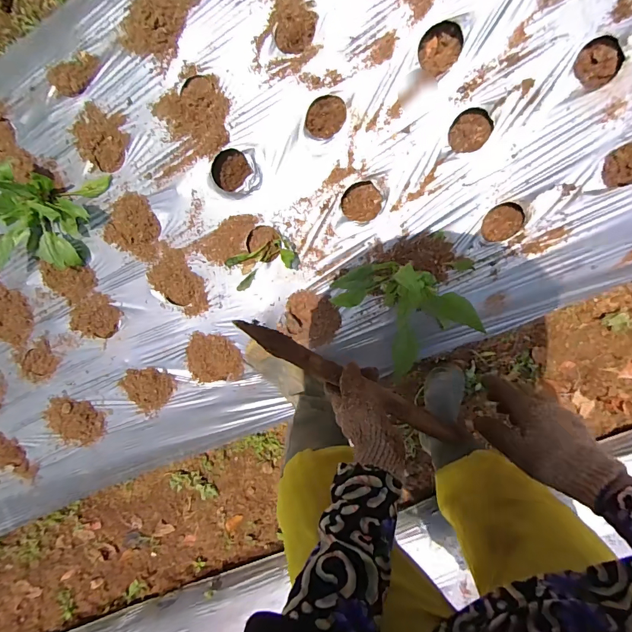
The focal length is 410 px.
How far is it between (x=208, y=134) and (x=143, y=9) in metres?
0.243

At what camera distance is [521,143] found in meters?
0.702

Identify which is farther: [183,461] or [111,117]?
[183,461]

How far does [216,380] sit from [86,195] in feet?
1.587

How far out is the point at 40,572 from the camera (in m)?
1.438

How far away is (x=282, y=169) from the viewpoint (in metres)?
0.773

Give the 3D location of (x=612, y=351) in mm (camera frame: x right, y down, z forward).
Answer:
(730, 86, 1002)

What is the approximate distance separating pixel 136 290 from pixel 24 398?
442mm

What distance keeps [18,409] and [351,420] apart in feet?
3.158

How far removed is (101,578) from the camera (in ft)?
4.561

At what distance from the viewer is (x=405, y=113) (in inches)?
28.29

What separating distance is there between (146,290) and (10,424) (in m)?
0.522

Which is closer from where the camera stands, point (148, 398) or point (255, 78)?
point (255, 78)

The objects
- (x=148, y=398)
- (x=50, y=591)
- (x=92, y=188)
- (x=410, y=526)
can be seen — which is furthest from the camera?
(x=50, y=591)

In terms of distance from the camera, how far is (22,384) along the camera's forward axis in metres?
1.003

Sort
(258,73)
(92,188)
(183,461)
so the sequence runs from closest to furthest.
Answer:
(258,73) → (92,188) → (183,461)

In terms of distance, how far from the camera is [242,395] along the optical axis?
957mm

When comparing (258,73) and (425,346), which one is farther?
(425,346)

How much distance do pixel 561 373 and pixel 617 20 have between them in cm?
74.6

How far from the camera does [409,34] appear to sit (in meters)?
0.682

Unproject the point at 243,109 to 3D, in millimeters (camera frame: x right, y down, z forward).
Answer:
(-140, -395, 769)

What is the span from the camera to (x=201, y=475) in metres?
1.249

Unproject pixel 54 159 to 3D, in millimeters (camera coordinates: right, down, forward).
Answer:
(-566, -338, 870)
